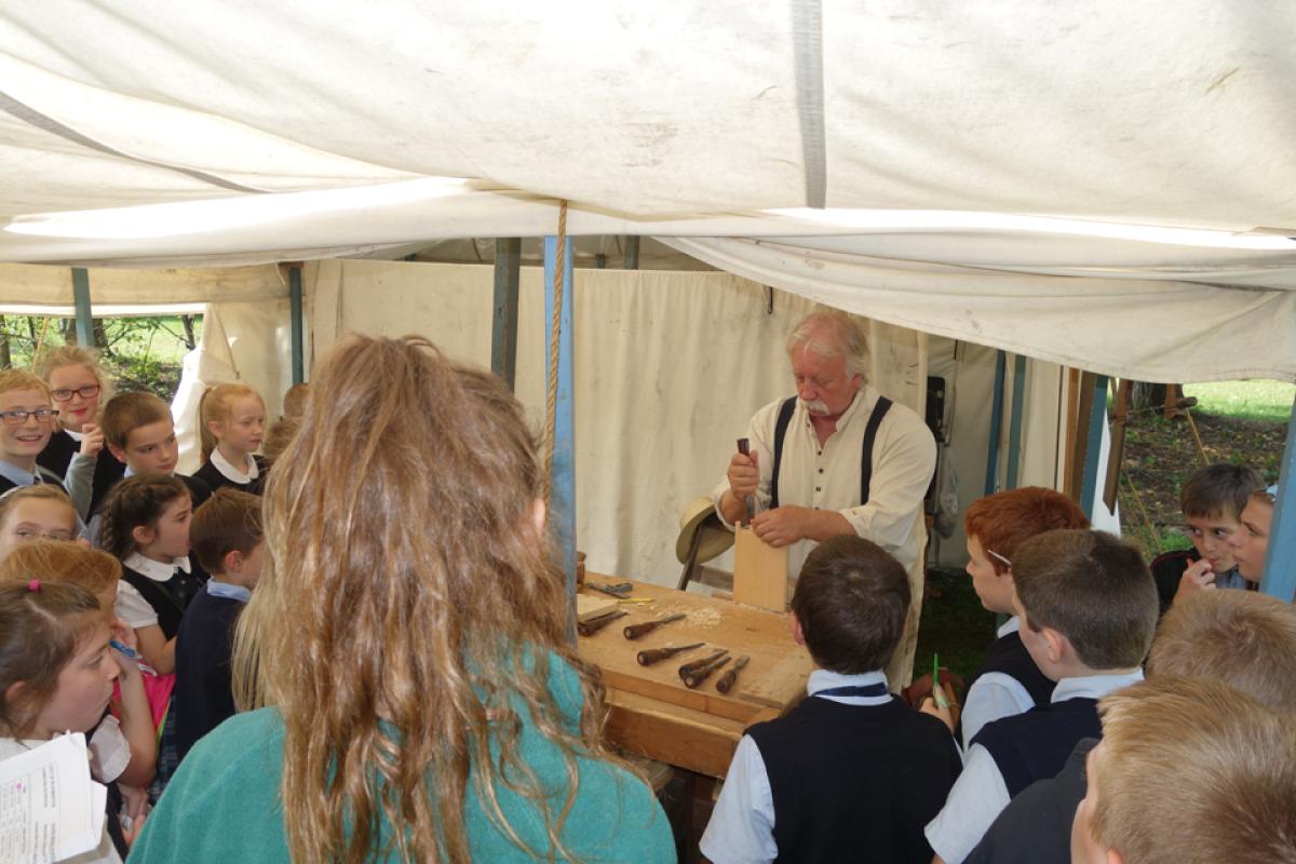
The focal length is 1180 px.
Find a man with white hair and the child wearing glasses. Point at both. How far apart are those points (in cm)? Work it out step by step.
Man with white hair: at (836, 463), depth ≈ 341.2 cm
Child wearing glasses: at (996, 595), depth ≈ 248.2 cm
Difference across the image ≈ 31.1 cm
Depth difference = 341.2 − 248.2 = 93.0 cm
Straight-line distance = √(difference across the image² + depth difference²) = √(31.1² + 93.0²) = 98.1 cm
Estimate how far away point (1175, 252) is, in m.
2.053
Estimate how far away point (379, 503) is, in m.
1.305
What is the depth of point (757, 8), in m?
1.231
